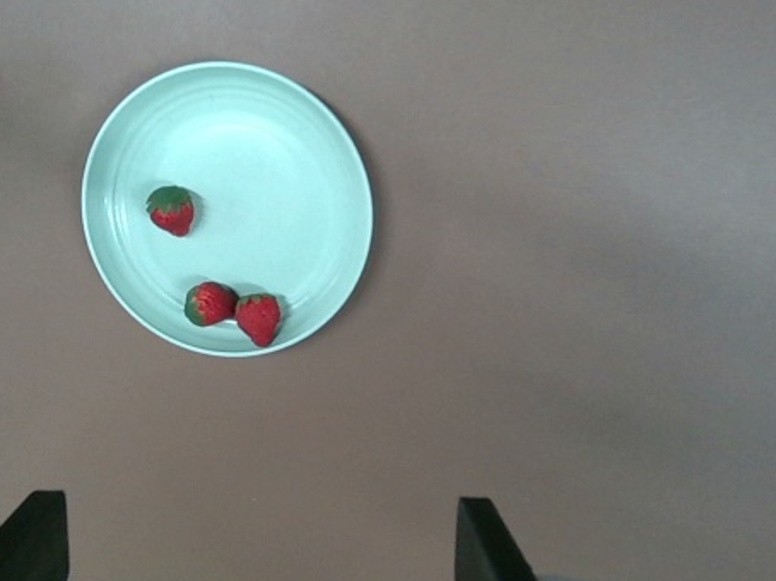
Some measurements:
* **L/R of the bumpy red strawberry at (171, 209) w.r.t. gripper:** Left.
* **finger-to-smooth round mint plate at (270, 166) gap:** 32 centimeters.
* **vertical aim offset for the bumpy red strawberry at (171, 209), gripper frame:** Up: 9 centimeters.
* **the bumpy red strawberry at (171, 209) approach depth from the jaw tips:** 28 centimeters.
